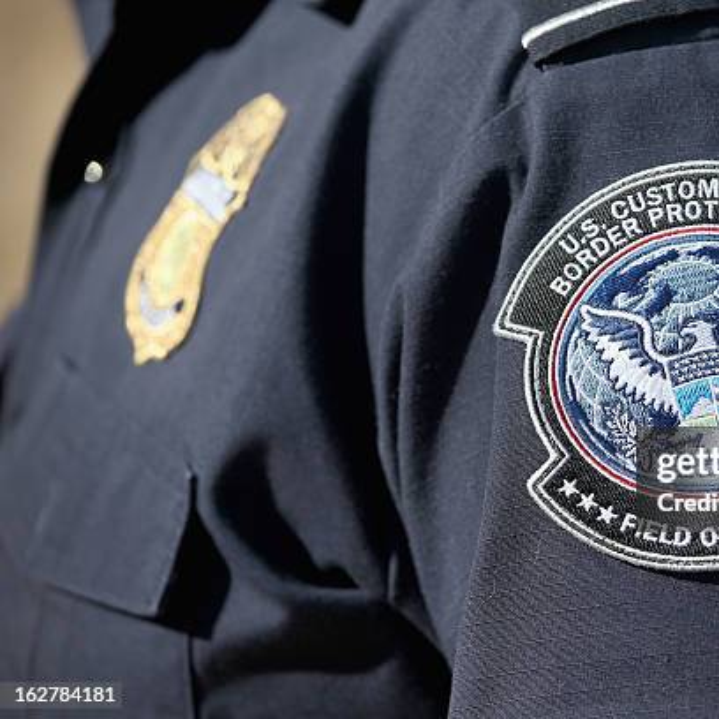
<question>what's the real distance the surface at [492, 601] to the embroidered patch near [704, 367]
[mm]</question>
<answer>Roughly 71 millimetres in a straight line.</answer>
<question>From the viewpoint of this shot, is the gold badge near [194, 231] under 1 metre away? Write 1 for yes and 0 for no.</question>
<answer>1</answer>
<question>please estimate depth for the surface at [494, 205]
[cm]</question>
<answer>The depth is 50.8 centimetres.</answer>
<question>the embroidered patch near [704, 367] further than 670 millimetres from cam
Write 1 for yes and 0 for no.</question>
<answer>0</answer>
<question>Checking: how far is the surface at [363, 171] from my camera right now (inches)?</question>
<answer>Estimated at 22.0 inches.</answer>
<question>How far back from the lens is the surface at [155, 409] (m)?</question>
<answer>Looks like 0.592 metres.</answer>
